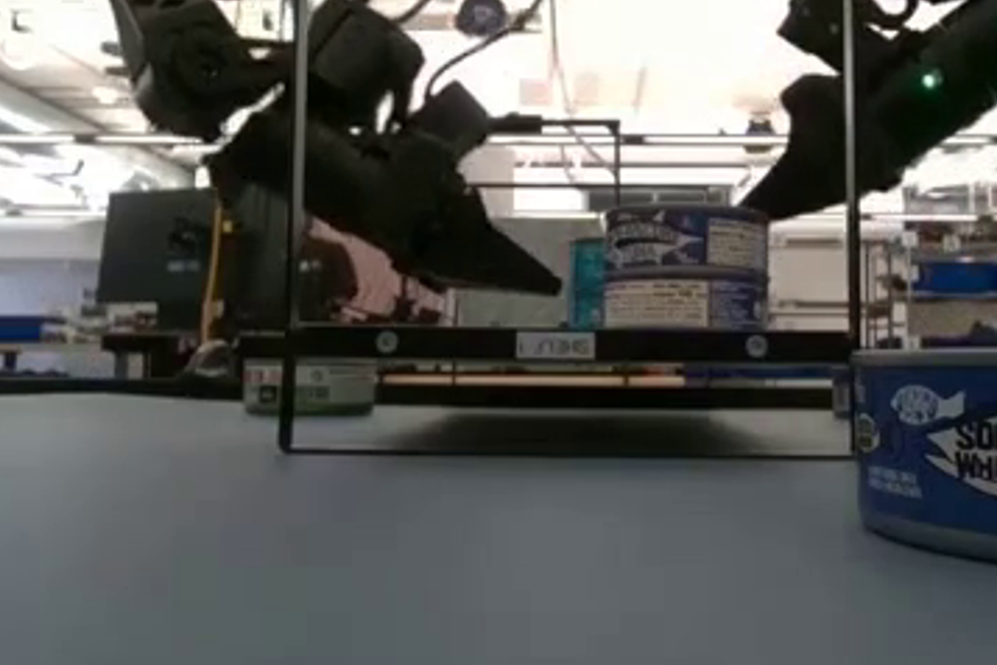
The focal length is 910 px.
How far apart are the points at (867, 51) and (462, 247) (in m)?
0.252
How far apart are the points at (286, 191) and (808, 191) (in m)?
0.306
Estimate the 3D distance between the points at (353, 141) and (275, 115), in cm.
4.8
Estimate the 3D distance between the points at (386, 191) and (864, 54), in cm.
26.4
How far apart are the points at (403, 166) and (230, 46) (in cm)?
13.6
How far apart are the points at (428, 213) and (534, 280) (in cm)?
7.8
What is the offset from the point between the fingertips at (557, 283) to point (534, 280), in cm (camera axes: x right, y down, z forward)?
-1.3, -0.2, -0.8
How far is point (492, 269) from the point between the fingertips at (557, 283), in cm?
4.1
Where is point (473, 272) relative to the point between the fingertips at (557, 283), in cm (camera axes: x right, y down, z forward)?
-4.9, -0.7, -1.8
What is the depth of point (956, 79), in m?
0.472
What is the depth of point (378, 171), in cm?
53.3
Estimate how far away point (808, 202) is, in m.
0.517
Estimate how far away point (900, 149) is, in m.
0.489
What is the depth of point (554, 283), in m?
0.546
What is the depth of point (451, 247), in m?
0.528
